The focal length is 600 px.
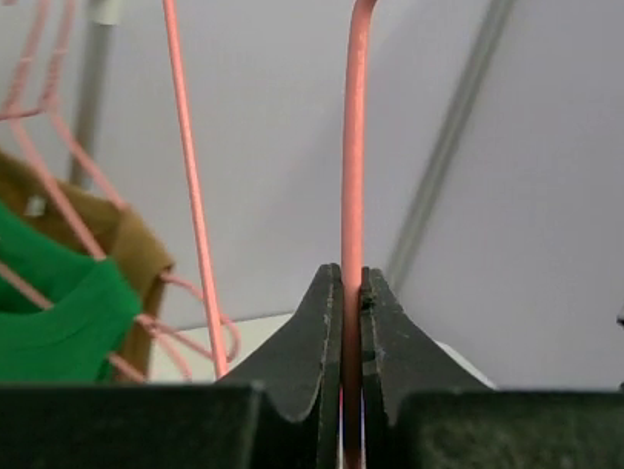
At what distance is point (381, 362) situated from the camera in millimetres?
90

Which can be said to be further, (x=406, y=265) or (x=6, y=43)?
(x=406, y=265)

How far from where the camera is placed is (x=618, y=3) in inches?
32.79

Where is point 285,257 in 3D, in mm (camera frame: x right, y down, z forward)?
(-43, 38, 1017)

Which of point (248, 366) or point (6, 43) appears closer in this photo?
point (248, 366)

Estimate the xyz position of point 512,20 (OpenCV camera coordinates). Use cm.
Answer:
(34.0, -36.3, 97.3)

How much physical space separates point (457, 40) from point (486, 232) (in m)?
0.335

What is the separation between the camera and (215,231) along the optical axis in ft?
2.957

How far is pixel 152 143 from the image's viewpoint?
769 millimetres

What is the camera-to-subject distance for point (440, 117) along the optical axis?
105.7cm

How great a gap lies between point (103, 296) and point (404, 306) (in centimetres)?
86.8

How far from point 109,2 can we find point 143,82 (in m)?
0.233

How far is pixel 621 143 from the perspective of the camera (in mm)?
841

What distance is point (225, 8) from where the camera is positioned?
72.5cm

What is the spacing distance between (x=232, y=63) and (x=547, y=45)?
1.685ft

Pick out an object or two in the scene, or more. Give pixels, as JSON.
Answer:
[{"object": "hanger", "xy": [354, 111]}]

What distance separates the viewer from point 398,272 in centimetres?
119.2

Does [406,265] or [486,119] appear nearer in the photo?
[486,119]
